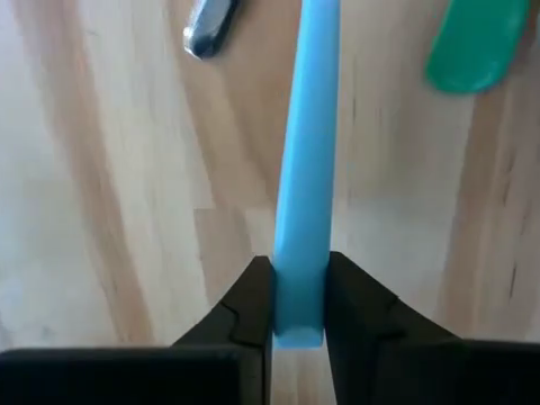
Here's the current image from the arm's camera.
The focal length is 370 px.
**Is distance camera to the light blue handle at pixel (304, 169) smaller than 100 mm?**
Yes.

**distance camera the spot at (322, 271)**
About 91 mm.

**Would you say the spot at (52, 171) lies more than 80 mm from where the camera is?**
Yes.

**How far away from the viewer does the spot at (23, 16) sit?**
About 102 mm.

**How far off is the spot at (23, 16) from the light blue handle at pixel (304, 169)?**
About 93 mm.

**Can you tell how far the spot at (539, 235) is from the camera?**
About 122 mm.

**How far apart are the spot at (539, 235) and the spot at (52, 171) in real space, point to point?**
About 166 mm.

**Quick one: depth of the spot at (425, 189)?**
About 117 mm.

